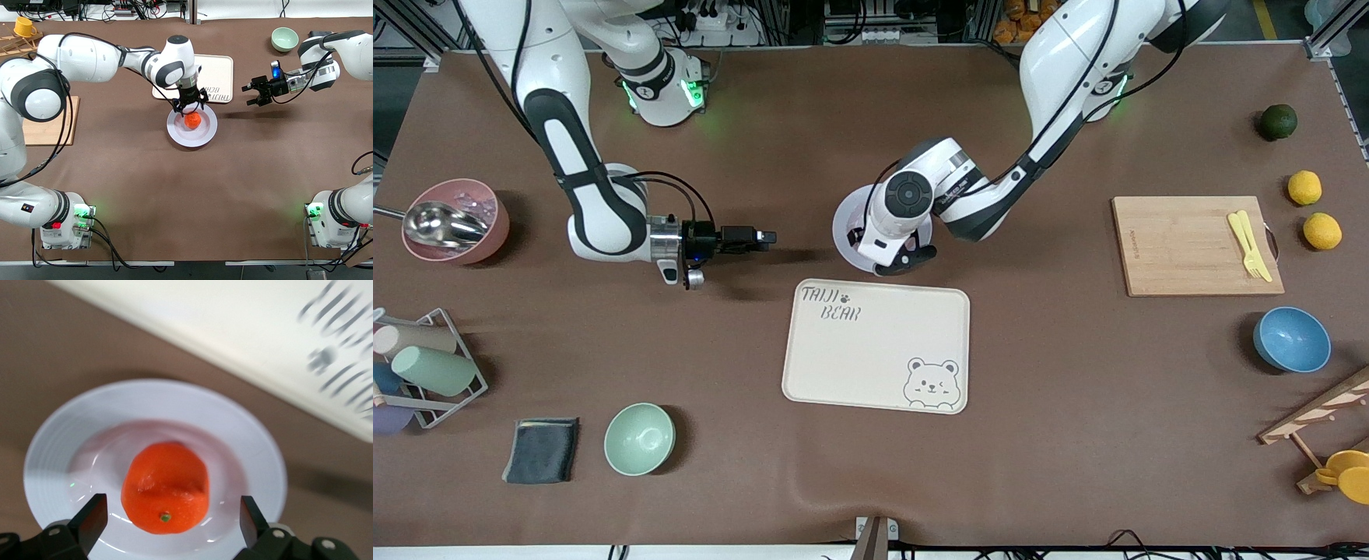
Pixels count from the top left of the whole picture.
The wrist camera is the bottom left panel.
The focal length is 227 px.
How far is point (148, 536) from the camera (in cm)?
23.3
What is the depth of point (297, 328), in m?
0.16
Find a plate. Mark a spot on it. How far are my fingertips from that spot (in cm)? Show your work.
Where the fingertips would meet: pixel (174, 508), depth ≈ 16.4 cm
Plate: pixel (250, 448), depth ≈ 18.0 cm
Ahead = object depth - fingertip depth = 18.0 - 16.4 = 1.6 cm
Right of the fingertips ≈ 6.0 cm
Down from the fingertips ≈ -4.1 cm
Straight-line distance = √(ahead² + right² + down²) = √(1.6² + 6.0² + (-4.1)²) = 7.4 cm
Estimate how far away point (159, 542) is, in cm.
23.5
